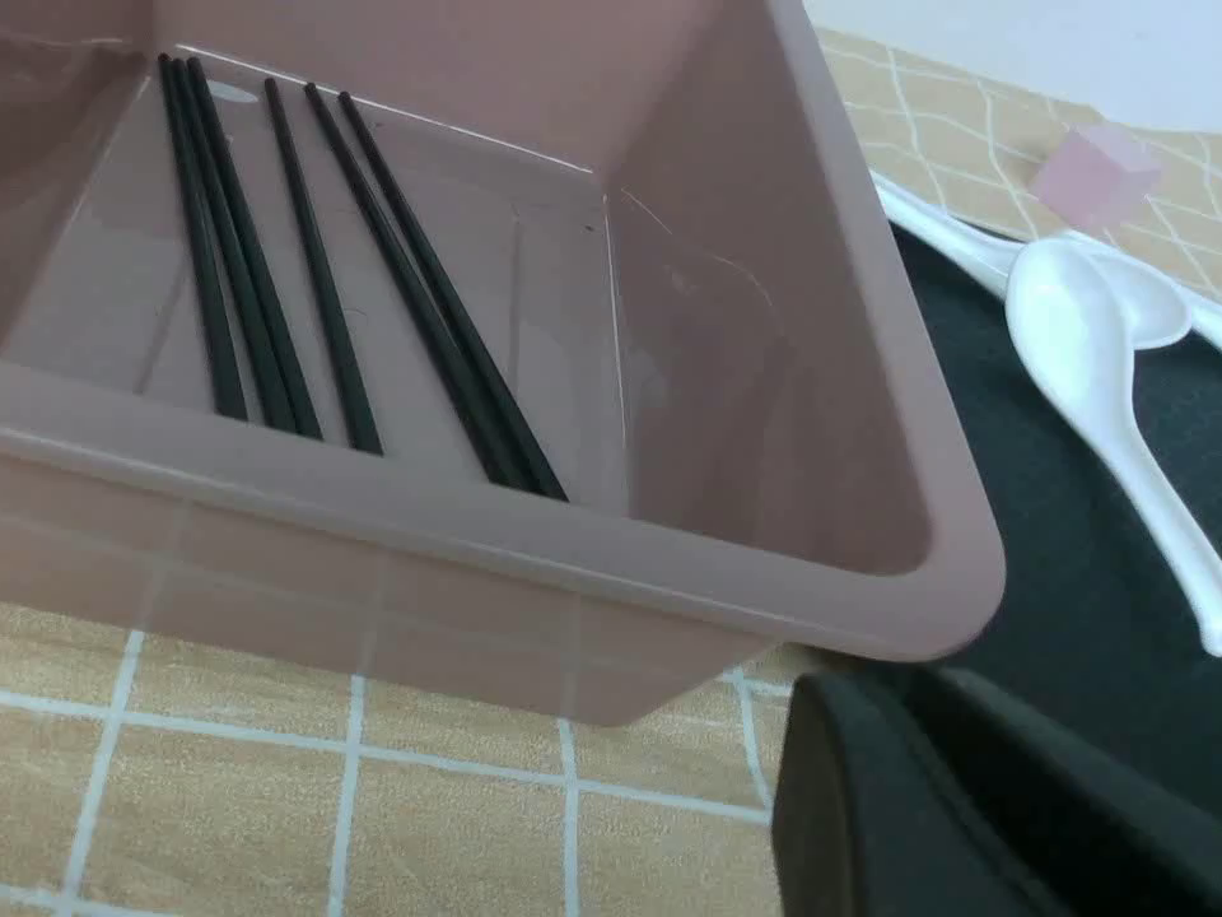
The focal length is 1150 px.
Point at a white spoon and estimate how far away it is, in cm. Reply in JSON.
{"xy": [1068, 329], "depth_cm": 40.2}
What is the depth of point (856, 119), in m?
0.53
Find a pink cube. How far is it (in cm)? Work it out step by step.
Pixel: (1096, 180)
Edges: (1064, 218), (1131, 136)
Span in the image = √((1131 − 1064)² + (218 − 136)²) = 106 px
Actual span ≈ 4.7 cm
Distance = focal length × actual span / span in the image = 1150 × 4.7 / 106 = 51.0 cm
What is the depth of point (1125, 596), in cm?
35.2
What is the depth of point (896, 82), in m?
0.57
